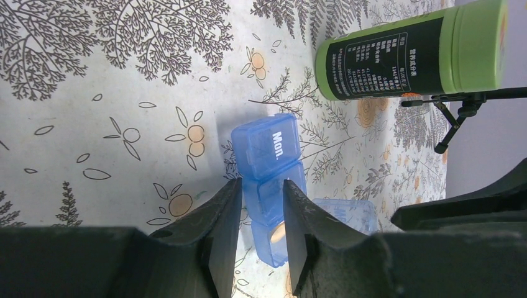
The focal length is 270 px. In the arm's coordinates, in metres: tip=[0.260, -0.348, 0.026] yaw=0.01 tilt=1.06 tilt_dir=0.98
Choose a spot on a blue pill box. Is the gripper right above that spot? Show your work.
Blue pill box: pixel (266, 142)
Spot straight below the gripper: (260, 185)
Error right in the image ≈ -0.003 m
Error up in the image ≈ 0.024 m
Image right, in the arm's axes = (cos(yaw), sin(yaw)) = (cos(0.01), sin(0.01)) = (1.000, 0.010)
Image up, in the arm's axes = (-sin(yaw), cos(yaw)) = (-0.010, 1.000)
Move = error right * image right + error up * image up = -0.003 * (1.000, 0.010) + 0.024 * (-0.010, 1.000) = (-0.003, 0.024) m
Goal = tip + move = (0.260, -0.348) + (-0.003, 0.024) = (0.257, -0.324) m
Length of the move = sqrt((-0.003)^2 + 0.024^2) = 0.024 m
Lined up (within 0.02 m)? 0.024 >= 0.02, so no
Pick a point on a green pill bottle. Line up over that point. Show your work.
Green pill bottle: pixel (430, 54)
Spot straight below the gripper: (260, 185)
Error right in the image ≈ 0.069 m
Error up in the image ≈ 0.073 m
Image right, in the arm's axes = (cos(yaw), sin(yaw)) = (cos(0.01), sin(0.01)) = (1.000, 0.010)
Image up, in the arm's axes = (-sin(yaw), cos(yaw)) = (-0.010, 1.000)
Move = error right * image right + error up * image up = 0.069 * (1.000, 0.010) + 0.073 * (-0.010, 1.000) = (0.068, 0.074) m
Goal = tip + move = (0.260, -0.348) + (0.068, 0.074) = (0.328, -0.274) m
Length of the move = sqrt(0.068^2 + 0.074^2) = 0.100 m
Lined up before the move (within 0.02 m)? 0.100 >= 0.02, so no
